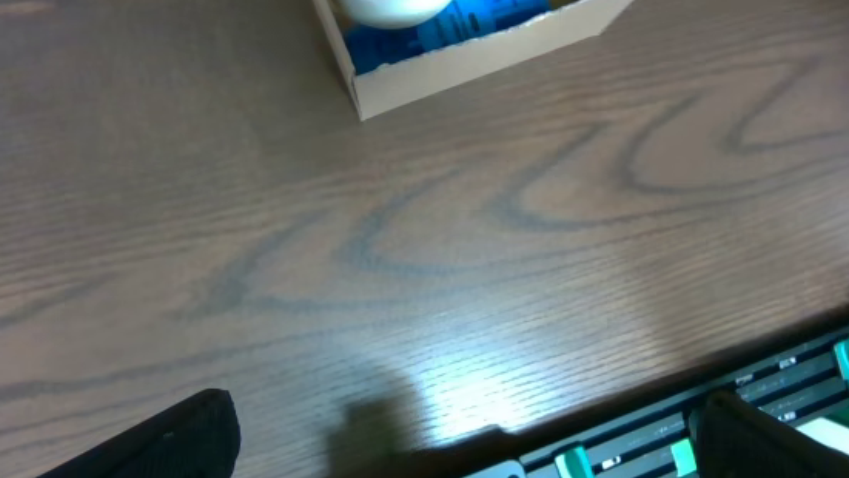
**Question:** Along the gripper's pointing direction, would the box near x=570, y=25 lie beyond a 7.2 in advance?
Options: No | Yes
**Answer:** Yes

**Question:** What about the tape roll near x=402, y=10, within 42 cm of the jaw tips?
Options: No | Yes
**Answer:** Yes

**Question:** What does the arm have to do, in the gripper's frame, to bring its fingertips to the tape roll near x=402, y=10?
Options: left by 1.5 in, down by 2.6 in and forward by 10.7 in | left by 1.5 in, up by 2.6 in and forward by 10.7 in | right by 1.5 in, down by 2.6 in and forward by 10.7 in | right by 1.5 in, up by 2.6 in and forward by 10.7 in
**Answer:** left by 1.5 in, up by 2.6 in and forward by 10.7 in

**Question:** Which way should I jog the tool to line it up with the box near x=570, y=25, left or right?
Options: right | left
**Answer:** right

